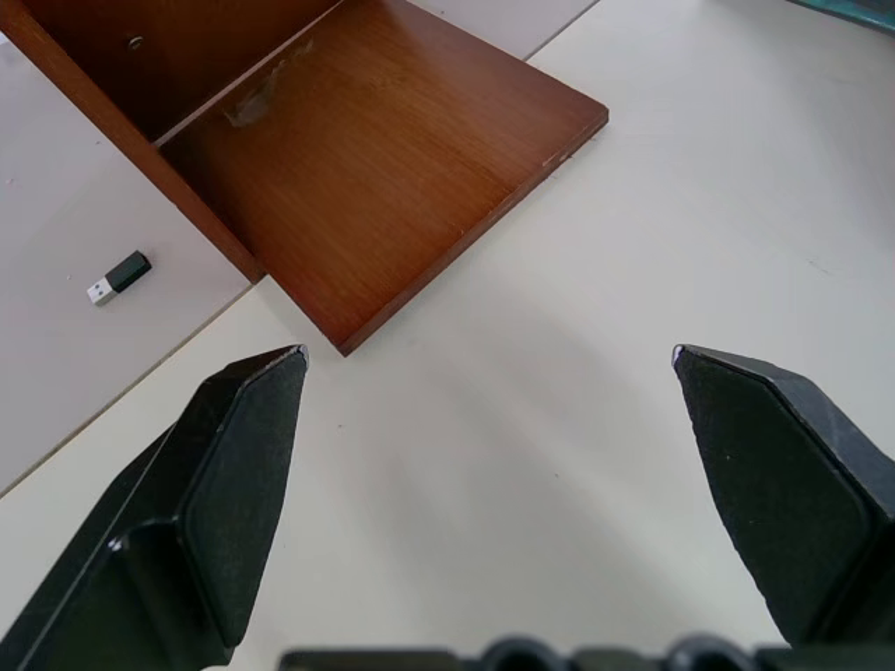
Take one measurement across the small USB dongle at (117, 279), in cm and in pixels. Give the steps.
Real size: about 3.7 cm
Edge pixels: (90, 300), (146, 257)
Apparent size = sqrt((146 - 90)^2 + (300 - 257)^2) = 71 px
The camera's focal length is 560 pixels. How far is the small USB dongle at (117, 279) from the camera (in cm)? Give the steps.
Depth = focal length * real size / apparent size = 560 * 3.7 / 71 = 29.2 cm
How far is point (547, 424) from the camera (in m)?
0.204
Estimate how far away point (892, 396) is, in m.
0.181
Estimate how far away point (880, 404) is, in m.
0.181
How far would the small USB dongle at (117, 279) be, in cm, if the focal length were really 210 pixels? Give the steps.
Depth = focal length * real size / apparent size = 210 * 3.7 / 71 = 10.9 cm
